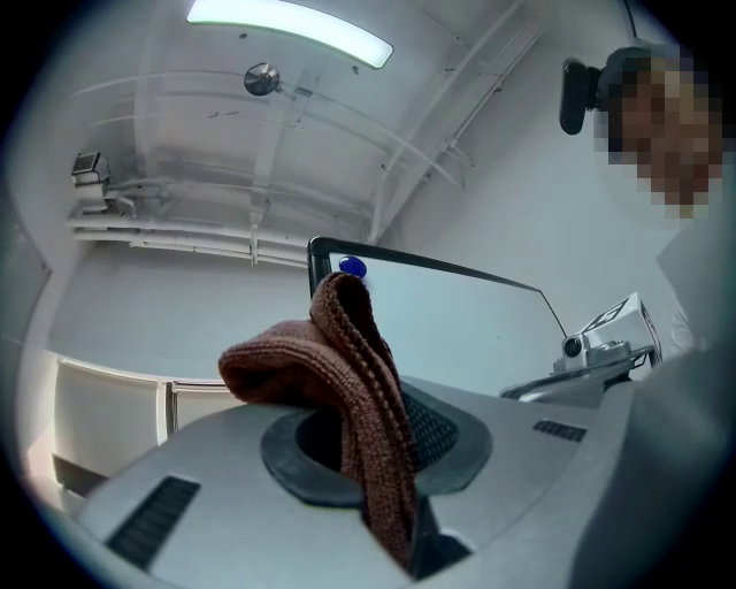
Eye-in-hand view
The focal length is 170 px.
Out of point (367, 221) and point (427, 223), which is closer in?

Between point (367, 221) and point (427, 223), the one closer to the camera is point (427, 223).

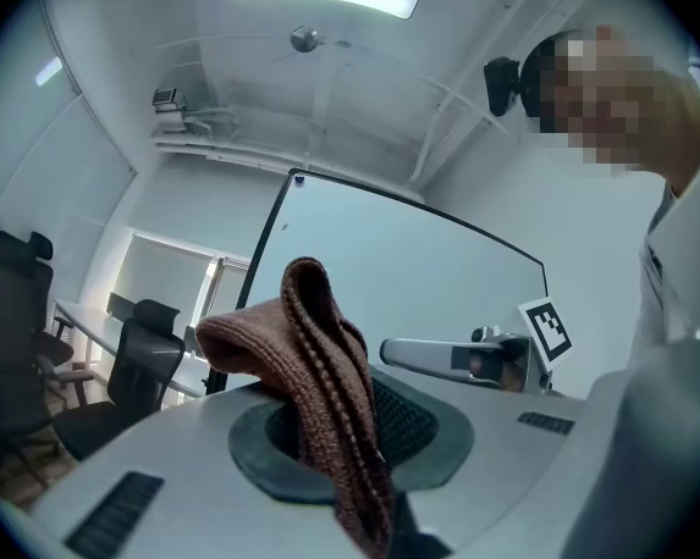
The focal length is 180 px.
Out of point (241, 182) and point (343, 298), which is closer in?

Between point (241, 182) and point (343, 298), the one closer to the camera is point (343, 298).

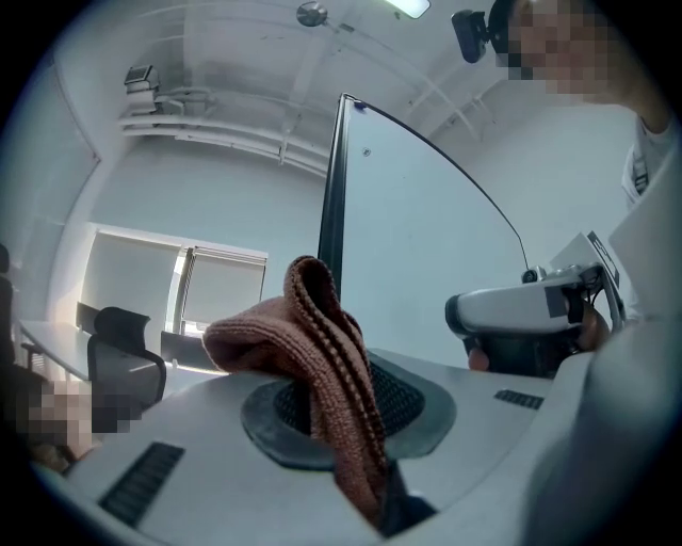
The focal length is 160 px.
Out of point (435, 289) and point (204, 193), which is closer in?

Between point (435, 289) and point (204, 193), the one closer to the camera is point (435, 289).

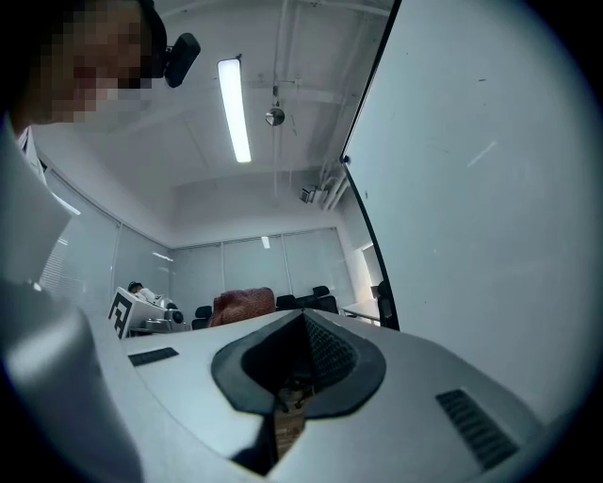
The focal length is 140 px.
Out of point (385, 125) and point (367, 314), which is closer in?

Between point (385, 125) and point (367, 314), the one closer to the camera is point (385, 125).

